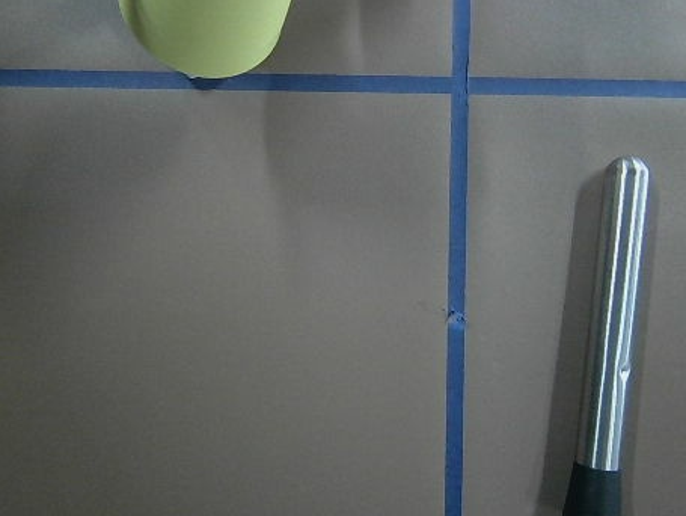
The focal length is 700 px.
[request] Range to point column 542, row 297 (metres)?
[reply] 0.403 m
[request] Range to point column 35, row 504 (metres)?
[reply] 0.400 m
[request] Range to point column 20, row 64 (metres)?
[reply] 0.392 m
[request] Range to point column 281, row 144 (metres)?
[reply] 0.397 m
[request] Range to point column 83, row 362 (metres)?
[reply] 0.398 m
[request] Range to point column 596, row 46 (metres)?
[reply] 0.400 m
